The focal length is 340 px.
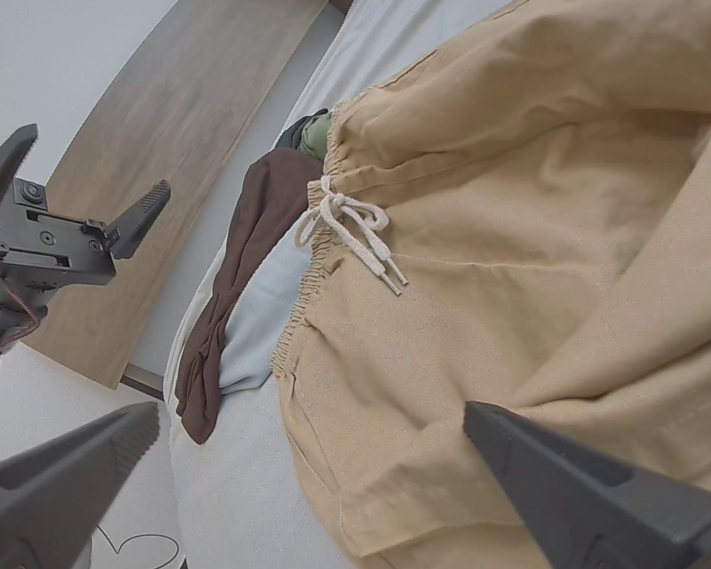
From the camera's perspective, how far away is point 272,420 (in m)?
0.28

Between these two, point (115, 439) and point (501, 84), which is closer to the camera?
point (115, 439)

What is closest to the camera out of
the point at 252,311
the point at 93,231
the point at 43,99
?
the point at 93,231

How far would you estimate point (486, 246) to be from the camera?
0.540 ft

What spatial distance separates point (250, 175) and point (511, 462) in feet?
1.63

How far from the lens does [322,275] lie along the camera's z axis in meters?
0.28

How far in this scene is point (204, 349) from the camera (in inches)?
15.20

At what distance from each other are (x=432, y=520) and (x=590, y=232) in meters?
0.12

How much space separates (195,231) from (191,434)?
58.2 centimetres

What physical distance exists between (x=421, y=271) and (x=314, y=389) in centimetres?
10.8

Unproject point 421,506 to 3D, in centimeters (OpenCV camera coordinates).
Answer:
(2.6, 8.2, 11.5)

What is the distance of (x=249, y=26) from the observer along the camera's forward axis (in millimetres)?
796

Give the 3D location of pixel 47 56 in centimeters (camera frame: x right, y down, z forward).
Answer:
(-84.4, -61.1, 55.9)

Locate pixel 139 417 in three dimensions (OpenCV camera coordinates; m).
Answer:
(-0.059, 0.039, 0.081)

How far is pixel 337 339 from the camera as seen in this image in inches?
8.68

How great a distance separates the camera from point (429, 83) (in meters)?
0.17

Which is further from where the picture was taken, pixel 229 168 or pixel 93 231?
pixel 229 168

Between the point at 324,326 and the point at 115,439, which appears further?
the point at 324,326

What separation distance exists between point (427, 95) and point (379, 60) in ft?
1.12

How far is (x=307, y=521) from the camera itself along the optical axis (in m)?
0.20

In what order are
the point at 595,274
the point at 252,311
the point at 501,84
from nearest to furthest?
the point at 595,274 → the point at 501,84 → the point at 252,311

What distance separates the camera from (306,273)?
11.53 inches

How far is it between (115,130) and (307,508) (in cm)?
90.6
